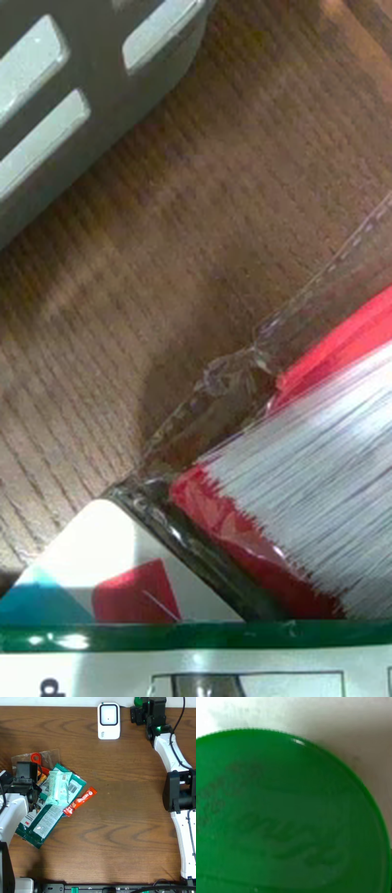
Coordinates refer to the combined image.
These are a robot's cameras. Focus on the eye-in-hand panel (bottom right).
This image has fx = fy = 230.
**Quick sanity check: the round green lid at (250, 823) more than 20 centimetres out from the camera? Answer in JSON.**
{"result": false}

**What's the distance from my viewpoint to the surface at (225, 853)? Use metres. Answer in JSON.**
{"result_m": 0.066}

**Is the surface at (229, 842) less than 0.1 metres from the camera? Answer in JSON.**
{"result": true}

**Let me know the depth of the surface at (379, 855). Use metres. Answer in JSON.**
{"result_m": 0.076}

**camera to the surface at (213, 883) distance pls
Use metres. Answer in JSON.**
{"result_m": 0.063}

